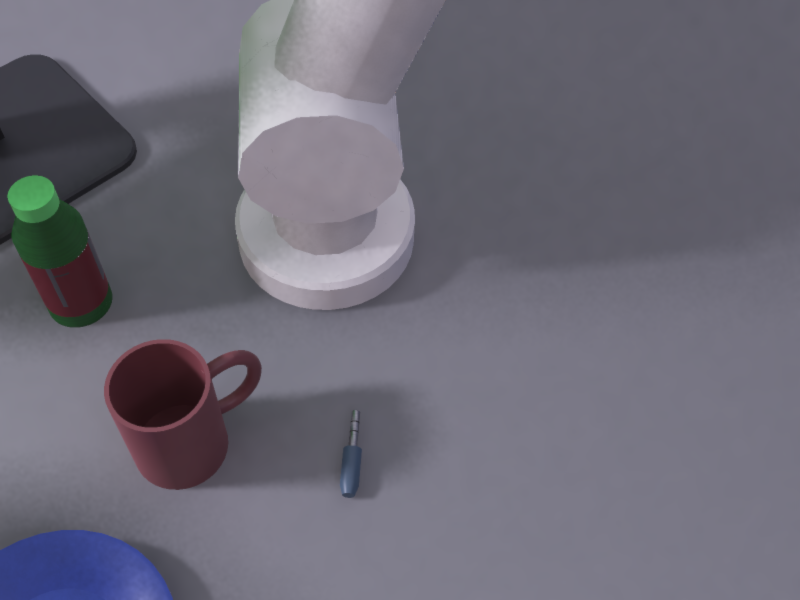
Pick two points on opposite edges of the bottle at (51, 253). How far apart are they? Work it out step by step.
Actual size ≈ 4.7 cm
Edges: (26, 266), (88, 235)
Size in the image = √((88 - 26)² + (266 - 235)²) = 69 px
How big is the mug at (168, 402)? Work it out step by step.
Actual size ≈ 9.0 cm
Edges: (107, 375), (225, 428)
Size in the image = √((225 - 107)² + (428 - 375)²) = 129 px
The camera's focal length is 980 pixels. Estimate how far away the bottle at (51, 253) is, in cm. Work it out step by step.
Depth = focal length · actual size / size in the image = 980 · 4.7 / 69 = 66.8 cm
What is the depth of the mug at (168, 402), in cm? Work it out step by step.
Depth = focal length · actual size / size in the image = 980 · 9.0 / 129 = 68.4 cm
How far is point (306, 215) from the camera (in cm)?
67.4
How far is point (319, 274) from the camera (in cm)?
73.4
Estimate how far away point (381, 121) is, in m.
0.618
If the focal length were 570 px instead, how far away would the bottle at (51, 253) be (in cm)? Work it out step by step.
Depth = focal length · actual size / size in the image = 570 · 4.7 / 69 = 38.8 cm
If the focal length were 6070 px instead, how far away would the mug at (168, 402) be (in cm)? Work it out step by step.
Depth = focal length · actual size / size in the image = 6070 · 9.0 / 129 = 423.5 cm
